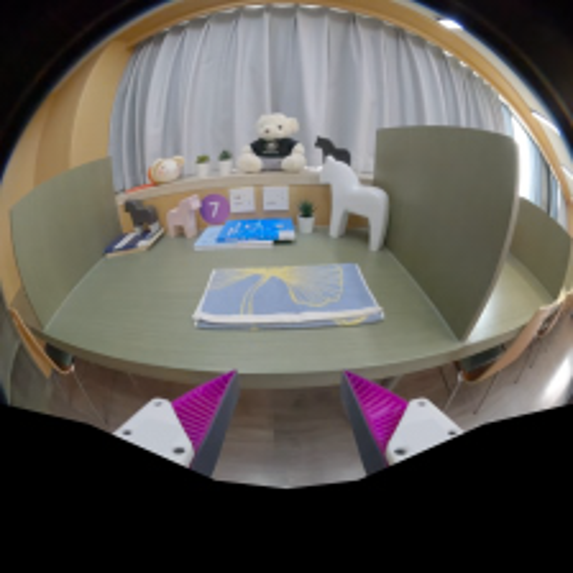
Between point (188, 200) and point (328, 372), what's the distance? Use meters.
0.657
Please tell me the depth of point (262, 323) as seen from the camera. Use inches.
15.1
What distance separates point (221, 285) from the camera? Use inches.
18.6
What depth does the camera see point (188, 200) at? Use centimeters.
65.1
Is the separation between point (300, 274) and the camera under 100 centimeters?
yes
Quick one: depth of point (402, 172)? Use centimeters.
49.9
